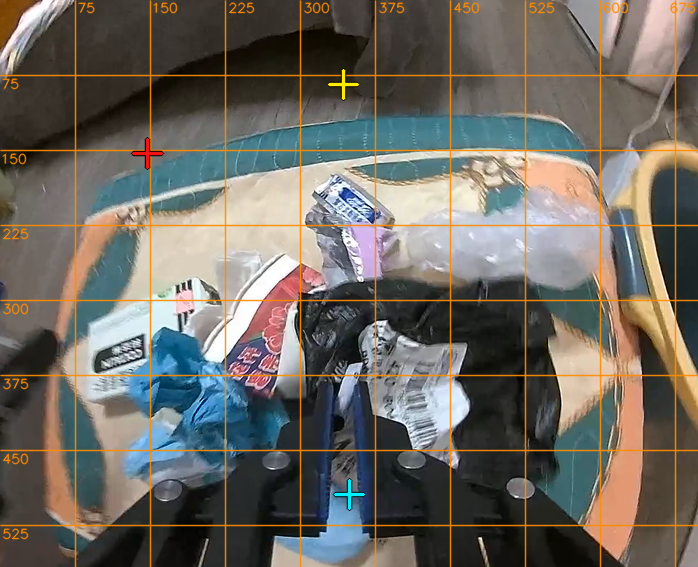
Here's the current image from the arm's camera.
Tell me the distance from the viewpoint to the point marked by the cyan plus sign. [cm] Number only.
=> 15.3
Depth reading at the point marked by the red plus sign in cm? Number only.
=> 71.8
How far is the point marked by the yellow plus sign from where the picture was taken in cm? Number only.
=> 66.5
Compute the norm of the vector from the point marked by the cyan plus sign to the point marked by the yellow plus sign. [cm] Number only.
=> 74.7
